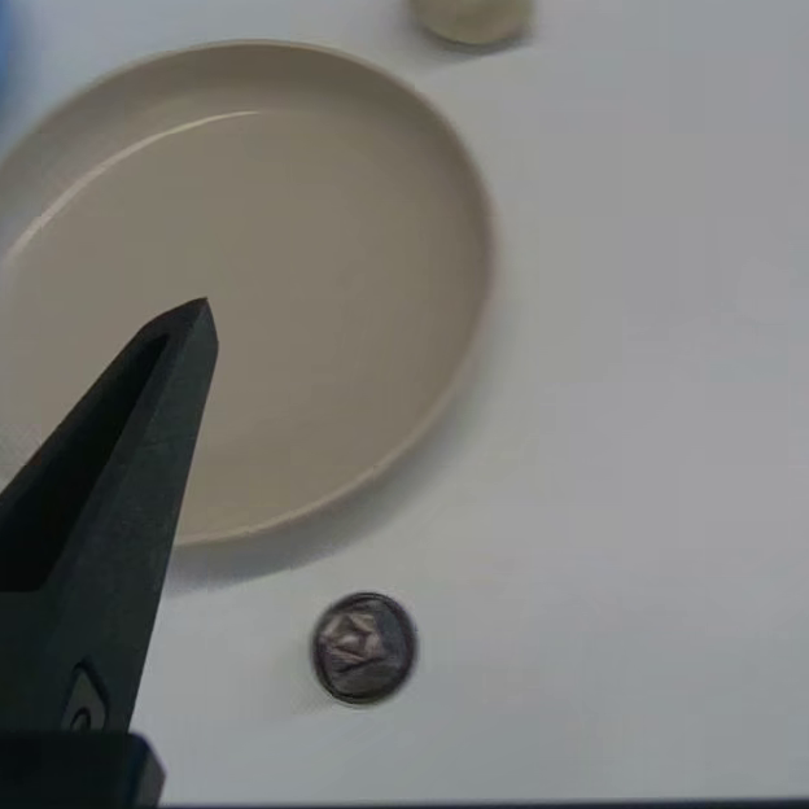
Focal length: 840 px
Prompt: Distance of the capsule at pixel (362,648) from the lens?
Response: 27.3 centimeters

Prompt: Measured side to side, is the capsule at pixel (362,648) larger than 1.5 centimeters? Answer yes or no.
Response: yes

